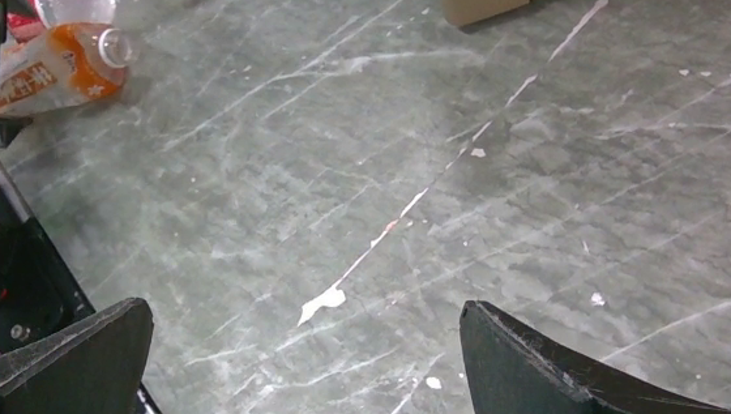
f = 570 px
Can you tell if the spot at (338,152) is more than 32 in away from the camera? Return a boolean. false
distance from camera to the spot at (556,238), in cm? Looks like 31.8 cm.
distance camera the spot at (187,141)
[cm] Roughly 44.1 cm from the viewpoint.
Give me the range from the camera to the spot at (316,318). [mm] Close to 340 mm.
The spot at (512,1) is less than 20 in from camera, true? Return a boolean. true
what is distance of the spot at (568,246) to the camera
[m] Depth: 0.314 m.
